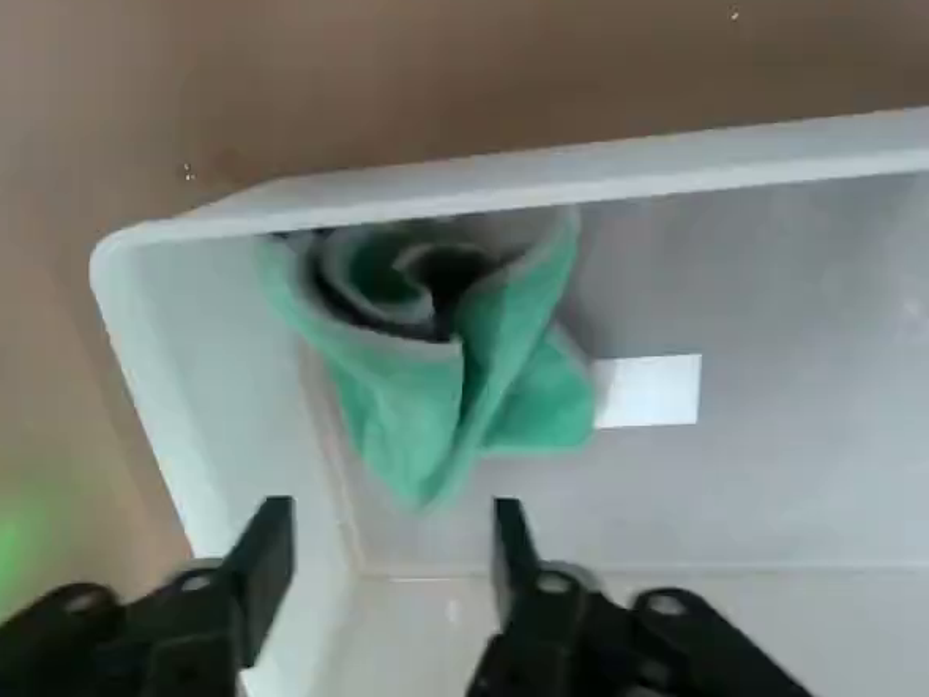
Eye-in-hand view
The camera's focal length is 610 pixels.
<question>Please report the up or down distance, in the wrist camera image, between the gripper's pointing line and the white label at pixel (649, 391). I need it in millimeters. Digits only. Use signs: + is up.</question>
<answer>+7</answer>
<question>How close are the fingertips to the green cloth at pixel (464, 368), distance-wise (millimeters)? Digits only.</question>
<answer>87</answer>
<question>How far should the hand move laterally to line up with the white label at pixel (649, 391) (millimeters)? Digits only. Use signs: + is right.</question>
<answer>+105</answer>
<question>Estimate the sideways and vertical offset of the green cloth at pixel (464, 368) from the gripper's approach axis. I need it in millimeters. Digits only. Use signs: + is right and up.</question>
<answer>(+21, +25)</answer>
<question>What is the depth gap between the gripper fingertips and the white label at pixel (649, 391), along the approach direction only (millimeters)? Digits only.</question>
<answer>119</answer>
